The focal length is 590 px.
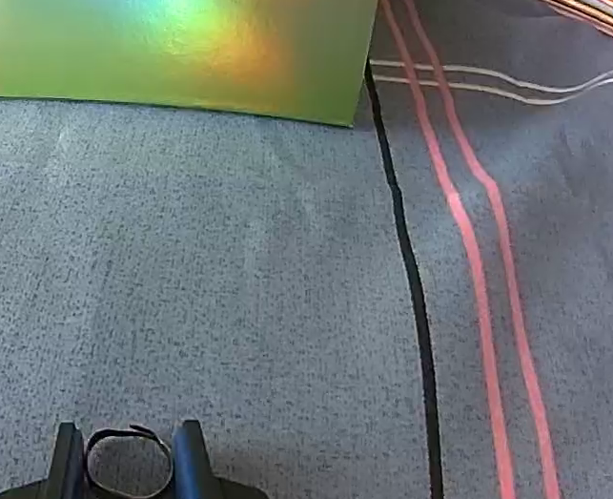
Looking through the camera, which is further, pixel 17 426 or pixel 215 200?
pixel 215 200

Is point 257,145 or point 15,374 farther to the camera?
point 257,145

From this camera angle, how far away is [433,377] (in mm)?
152

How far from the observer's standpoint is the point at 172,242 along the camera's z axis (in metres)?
0.170

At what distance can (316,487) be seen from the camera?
127 millimetres

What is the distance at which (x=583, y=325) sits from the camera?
17.5cm

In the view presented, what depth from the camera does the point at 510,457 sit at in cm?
14.1

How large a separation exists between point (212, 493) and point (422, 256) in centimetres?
11.0

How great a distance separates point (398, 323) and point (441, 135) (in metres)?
0.099

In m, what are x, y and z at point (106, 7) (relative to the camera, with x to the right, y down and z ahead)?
(-0.063, -0.084, 0.180)

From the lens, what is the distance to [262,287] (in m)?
0.164

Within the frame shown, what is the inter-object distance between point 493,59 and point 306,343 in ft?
0.669

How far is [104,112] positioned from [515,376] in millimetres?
169

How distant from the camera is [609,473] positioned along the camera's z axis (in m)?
0.142

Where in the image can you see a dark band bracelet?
(128,468)

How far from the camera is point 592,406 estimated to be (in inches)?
6.12

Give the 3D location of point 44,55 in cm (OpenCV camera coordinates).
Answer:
(-9.2, -7.4, 19.3)

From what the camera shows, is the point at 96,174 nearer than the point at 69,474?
No
